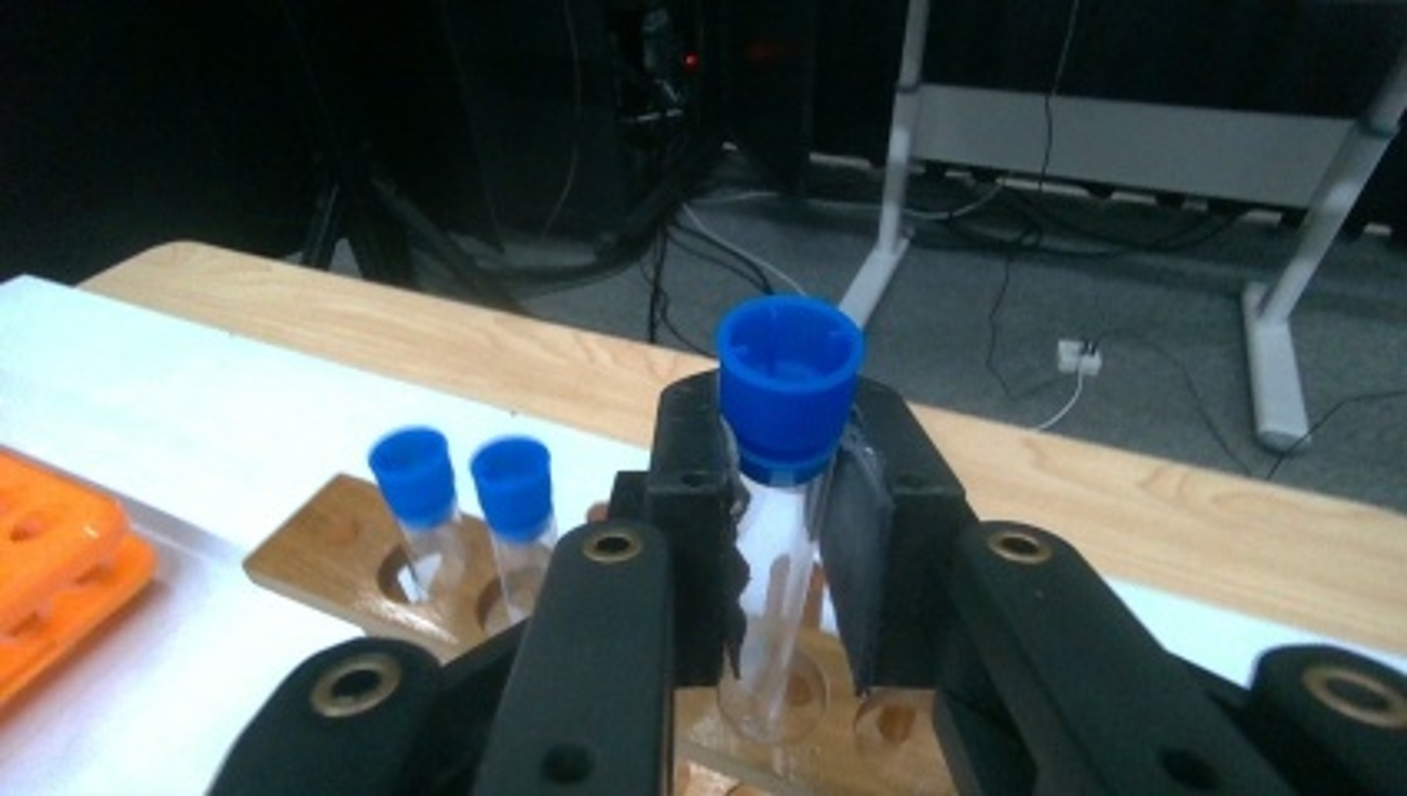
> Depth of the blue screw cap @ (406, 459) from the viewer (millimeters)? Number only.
155
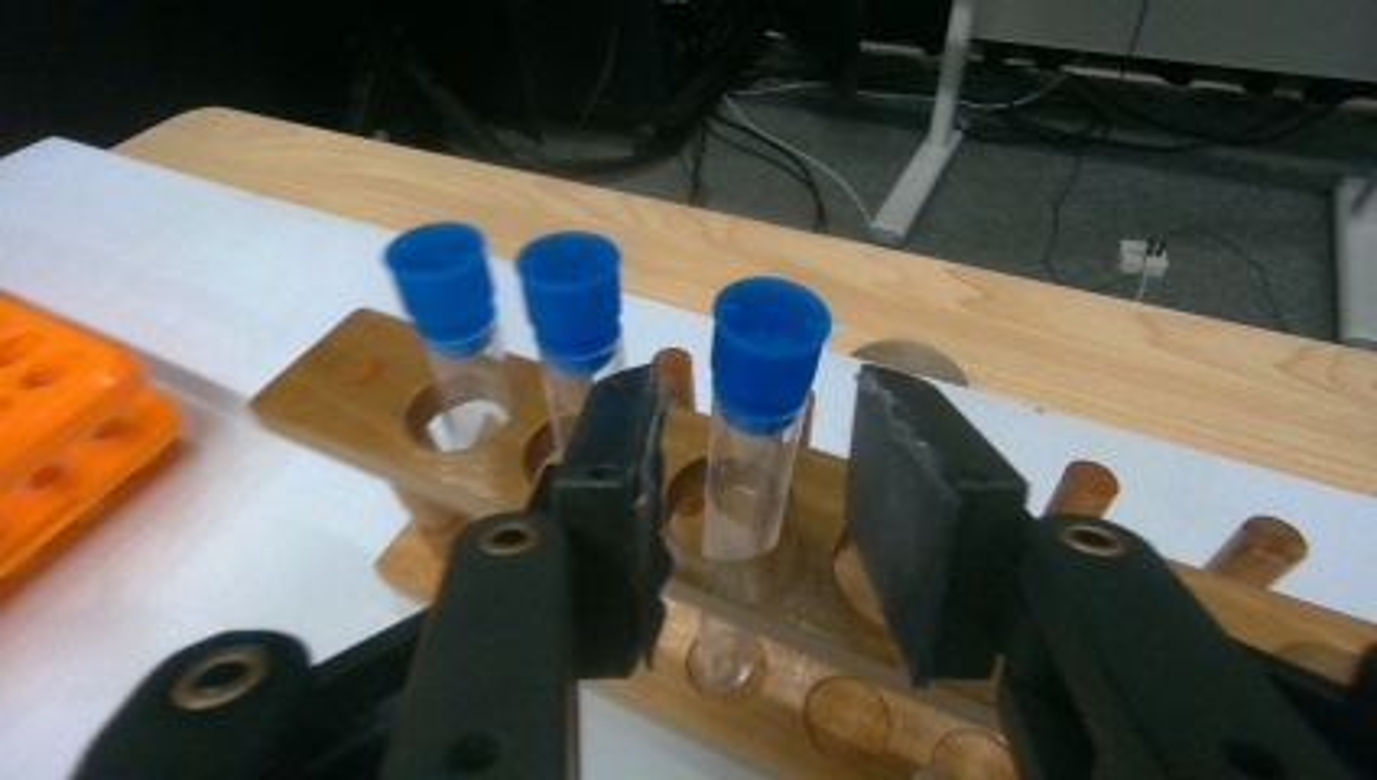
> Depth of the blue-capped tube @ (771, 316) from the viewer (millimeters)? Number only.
96
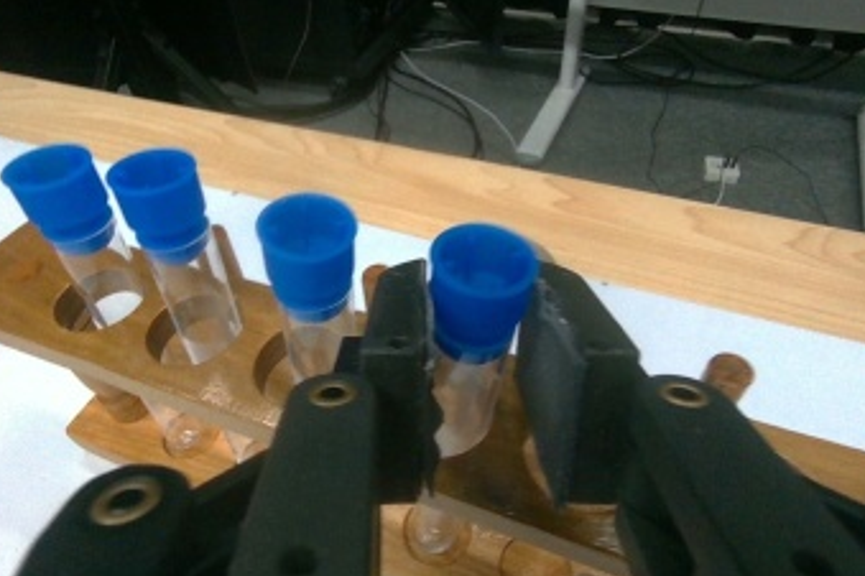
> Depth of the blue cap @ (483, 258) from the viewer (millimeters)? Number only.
76
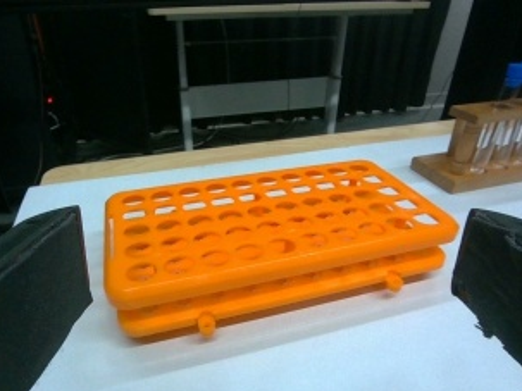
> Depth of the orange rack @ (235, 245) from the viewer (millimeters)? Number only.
247
